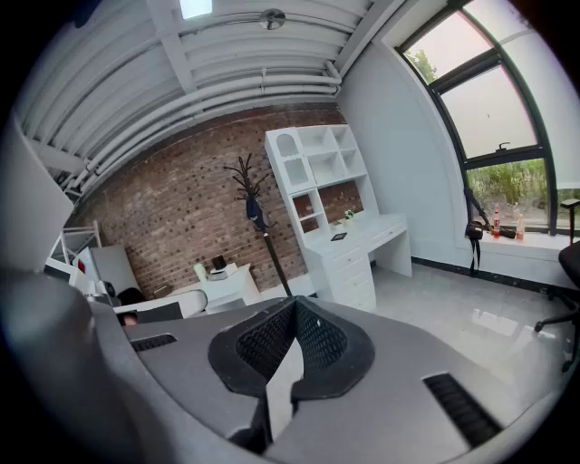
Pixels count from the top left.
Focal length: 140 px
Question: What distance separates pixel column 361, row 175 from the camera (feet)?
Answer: 4.6

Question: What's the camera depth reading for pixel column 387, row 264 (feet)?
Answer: 5.1

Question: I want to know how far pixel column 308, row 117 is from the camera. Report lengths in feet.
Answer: 4.9

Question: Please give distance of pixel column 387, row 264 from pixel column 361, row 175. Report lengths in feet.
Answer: 3.8

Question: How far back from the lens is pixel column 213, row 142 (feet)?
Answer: 4.1

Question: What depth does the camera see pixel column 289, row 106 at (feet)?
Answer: 4.7

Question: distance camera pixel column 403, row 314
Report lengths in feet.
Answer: 3.0

